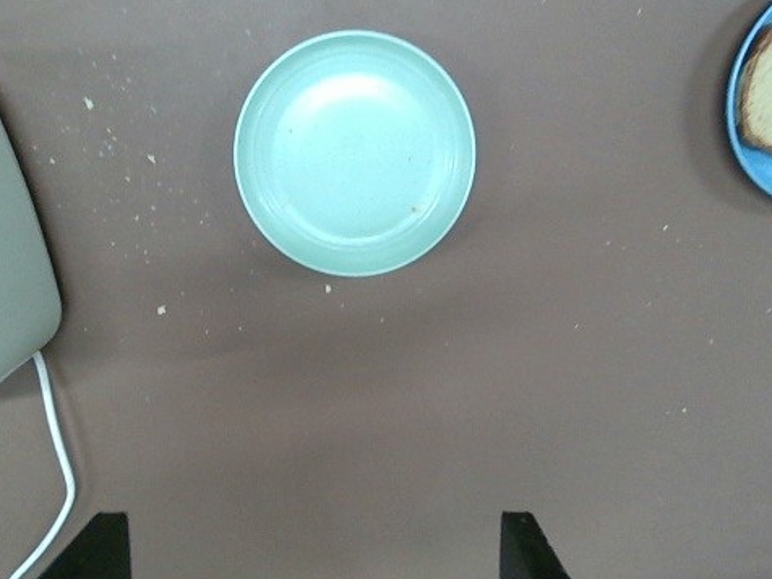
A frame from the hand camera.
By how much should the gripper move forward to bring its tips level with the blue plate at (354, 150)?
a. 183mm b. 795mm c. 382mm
c
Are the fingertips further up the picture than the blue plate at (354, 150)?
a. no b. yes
a
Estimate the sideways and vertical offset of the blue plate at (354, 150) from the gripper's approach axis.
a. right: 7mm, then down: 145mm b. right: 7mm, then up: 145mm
b
